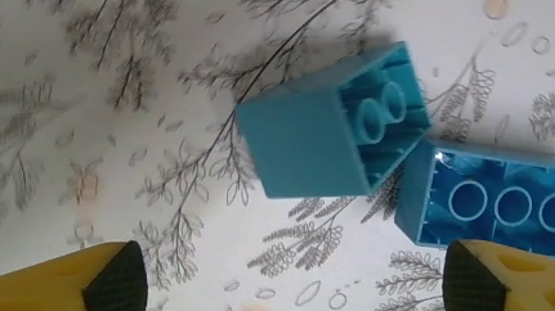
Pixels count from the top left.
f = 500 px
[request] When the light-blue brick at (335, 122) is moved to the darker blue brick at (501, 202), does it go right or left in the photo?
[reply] right
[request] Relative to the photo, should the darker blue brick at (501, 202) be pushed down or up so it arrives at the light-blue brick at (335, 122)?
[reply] up
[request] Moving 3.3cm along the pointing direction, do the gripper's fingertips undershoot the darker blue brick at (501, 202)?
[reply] yep
